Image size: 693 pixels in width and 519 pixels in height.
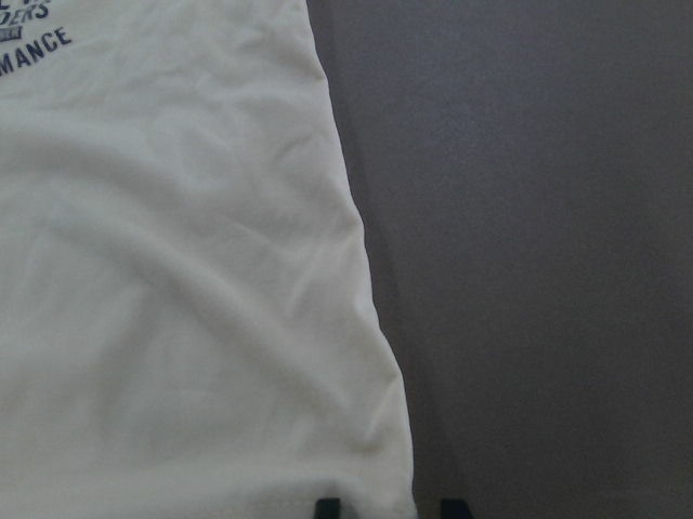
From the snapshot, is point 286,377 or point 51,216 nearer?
point 286,377

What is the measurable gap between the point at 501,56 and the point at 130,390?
0.647 ft

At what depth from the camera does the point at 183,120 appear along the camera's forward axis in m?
0.211

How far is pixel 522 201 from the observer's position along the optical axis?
190 mm

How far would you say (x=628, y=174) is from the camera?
0.190 metres

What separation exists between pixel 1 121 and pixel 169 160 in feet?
0.272

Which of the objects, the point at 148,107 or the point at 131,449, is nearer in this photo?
the point at 131,449

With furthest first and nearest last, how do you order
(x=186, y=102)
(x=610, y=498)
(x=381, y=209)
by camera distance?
(x=186, y=102) → (x=381, y=209) → (x=610, y=498)

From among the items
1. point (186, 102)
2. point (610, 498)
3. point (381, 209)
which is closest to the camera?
point (610, 498)

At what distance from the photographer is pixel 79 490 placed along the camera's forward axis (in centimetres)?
16.4

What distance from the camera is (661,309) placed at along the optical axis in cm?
17.3

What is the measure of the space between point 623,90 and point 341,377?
0.528 feet

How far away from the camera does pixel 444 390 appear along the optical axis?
0.170 meters

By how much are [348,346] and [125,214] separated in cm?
10.4

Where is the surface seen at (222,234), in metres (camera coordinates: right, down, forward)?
(-0.048, -0.009, 0.192)

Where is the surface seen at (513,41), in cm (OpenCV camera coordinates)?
(7.1, -9.3, 21.4)

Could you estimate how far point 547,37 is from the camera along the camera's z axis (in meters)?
0.214

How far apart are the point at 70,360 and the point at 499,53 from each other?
0.685 feet

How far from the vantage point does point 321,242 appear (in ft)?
0.613

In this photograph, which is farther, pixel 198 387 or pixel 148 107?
pixel 148 107

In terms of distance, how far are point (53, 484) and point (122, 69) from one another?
0.170 meters

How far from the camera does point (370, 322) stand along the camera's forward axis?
173mm

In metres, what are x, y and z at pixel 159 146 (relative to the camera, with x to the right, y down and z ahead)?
(-0.078, -0.046, 0.208)
